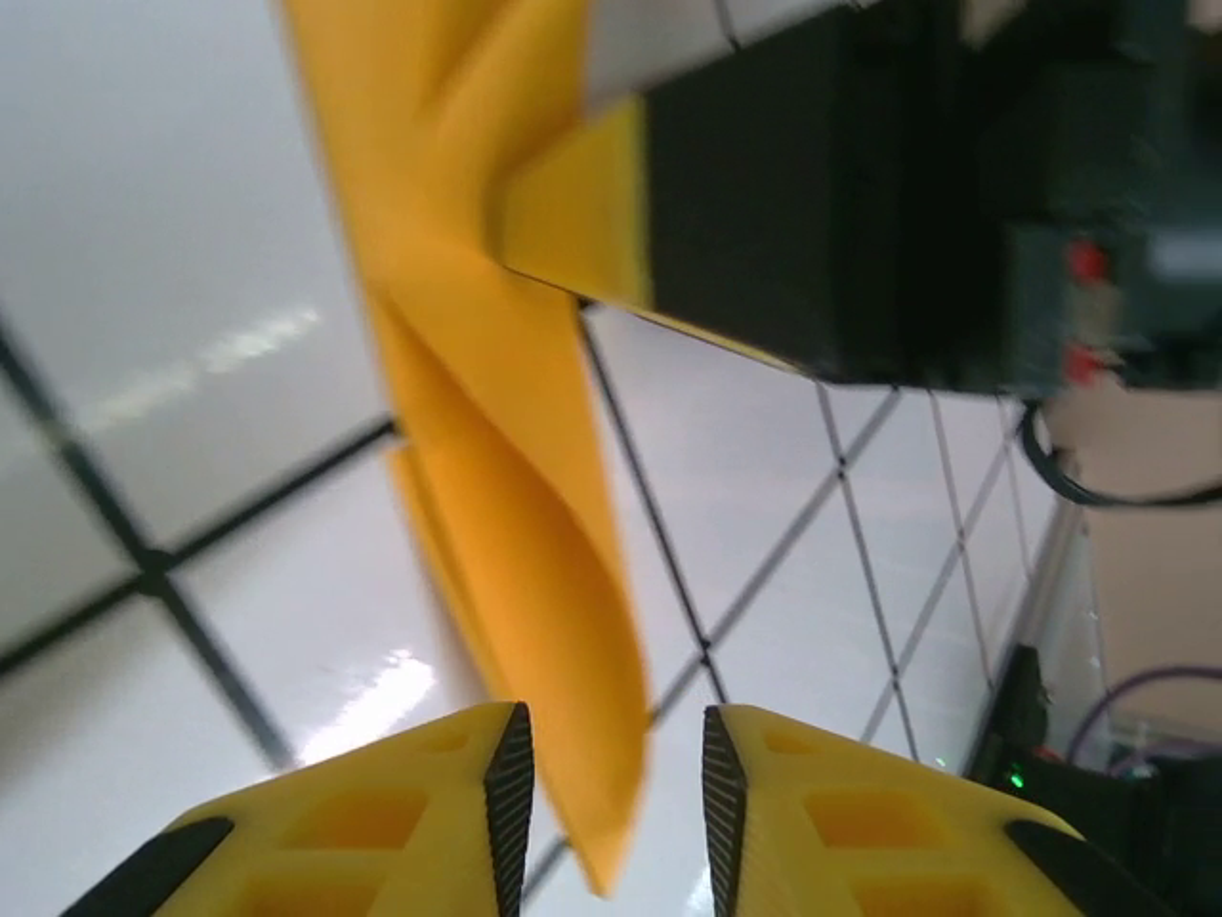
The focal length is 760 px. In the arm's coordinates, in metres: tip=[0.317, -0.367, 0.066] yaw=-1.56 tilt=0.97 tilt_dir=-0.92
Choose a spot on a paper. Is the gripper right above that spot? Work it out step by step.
Paper: pixel (506, 421)
Where the gripper would land: (366, 670)
Error right in the image ≈ 0.024 m
Error up in the image ≈ 0.045 m
Image right, in the arm's axes = (cos(yaw), sin(yaw)) = (cos(-1.56), sin(-1.56)) = (0.011, -1.000)
Image up, in the arm's axes = (-sin(yaw), cos(yaw)) = (1.000, 0.011)
Move = error right × image right + error up × image up = 0.024 × (0.011, -1.000) + 0.045 × (1.000, 0.011) = (0.045, -0.024) m
Goal = tip + move = (0.317, -0.367) + (0.045, -0.024) = (0.362, -0.391) m
Distance to move = √(0.045² + (-0.024)²) = 0.051 m
Lined up (within 0.02 m)? 0.051 ≥ 0.02, so no
